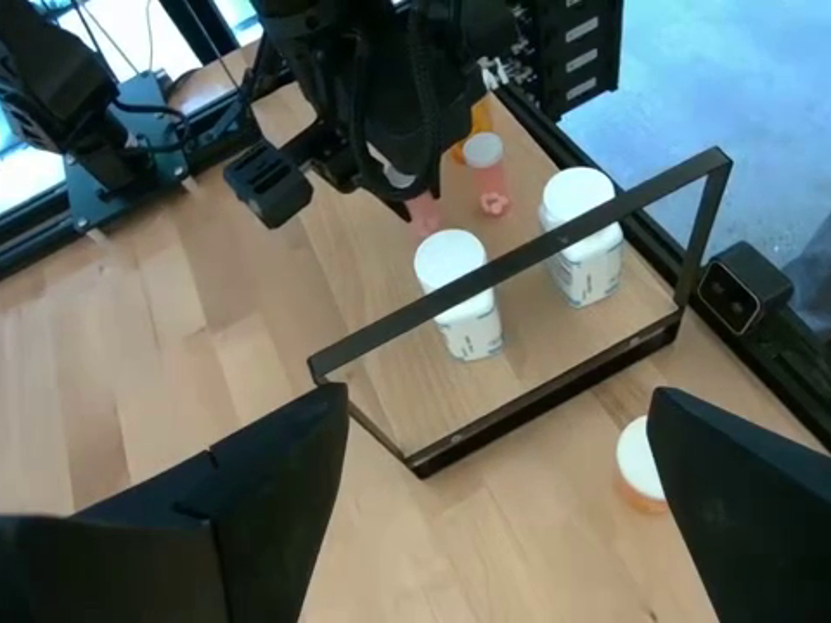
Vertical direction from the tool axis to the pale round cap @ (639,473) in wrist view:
down
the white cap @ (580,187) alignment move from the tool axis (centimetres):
right 6.2 and up 1.7
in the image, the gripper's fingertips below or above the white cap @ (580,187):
below
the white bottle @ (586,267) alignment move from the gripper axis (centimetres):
right 6.9 and down 2.9
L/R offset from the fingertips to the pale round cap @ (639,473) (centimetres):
right 8.9
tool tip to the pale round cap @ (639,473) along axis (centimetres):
15.2
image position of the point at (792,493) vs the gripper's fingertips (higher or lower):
lower
